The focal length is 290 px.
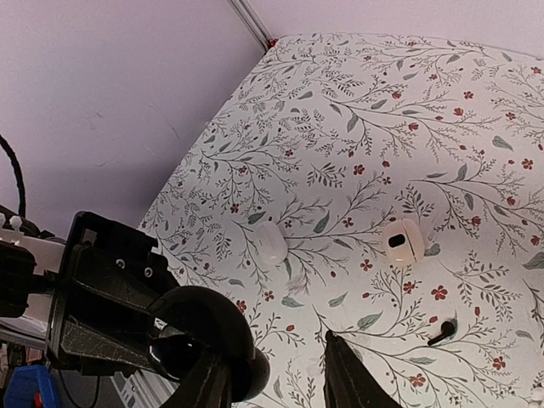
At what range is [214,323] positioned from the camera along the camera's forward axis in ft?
0.296

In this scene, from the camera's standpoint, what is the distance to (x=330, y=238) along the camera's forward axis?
1.196 ft

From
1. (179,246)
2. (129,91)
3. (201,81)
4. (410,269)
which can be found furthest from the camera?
(201,81)

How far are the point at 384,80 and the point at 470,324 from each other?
39.3 centimetres

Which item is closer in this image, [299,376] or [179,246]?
[299,376]

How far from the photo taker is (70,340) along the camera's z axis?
11.5 cm

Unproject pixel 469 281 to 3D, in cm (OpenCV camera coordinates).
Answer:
(20.9, 8.5, 25.2)

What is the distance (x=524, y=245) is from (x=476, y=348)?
12.4 cm

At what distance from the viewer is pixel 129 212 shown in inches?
25.64

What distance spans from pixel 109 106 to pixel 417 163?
1.949 ft

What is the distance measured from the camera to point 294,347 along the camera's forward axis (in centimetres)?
31.8

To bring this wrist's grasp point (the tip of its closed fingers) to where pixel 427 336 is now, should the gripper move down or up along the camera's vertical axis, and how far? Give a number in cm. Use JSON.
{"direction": "down", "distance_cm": 8.8}

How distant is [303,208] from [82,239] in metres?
0.301

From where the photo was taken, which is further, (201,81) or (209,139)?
(201,81)

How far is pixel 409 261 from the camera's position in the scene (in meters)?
0.284

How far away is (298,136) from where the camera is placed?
0.478 metres

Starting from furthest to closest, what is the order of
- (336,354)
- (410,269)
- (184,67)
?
1. (184,67)
2. (410,269)
3. (336,354)

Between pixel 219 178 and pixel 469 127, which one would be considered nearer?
pixel 469 127

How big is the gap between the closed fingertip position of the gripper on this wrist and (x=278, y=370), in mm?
267

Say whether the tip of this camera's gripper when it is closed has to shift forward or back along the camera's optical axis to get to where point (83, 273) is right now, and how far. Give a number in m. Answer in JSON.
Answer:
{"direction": "forward", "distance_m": 0.035}

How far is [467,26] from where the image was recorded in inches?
14.10

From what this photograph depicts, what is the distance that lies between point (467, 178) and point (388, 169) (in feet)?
0.349

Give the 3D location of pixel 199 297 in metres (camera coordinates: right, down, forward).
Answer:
(-0.026, 0.033, 0.095)

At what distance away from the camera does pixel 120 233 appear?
0.549 ft

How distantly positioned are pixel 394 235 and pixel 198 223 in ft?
1.093

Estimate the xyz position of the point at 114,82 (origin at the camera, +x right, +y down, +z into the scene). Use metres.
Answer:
(-0.340, -0.255, 0.521)

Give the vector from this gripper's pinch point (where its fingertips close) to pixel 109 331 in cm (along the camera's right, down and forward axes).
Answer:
(-8.2, 1.1, 2.3)
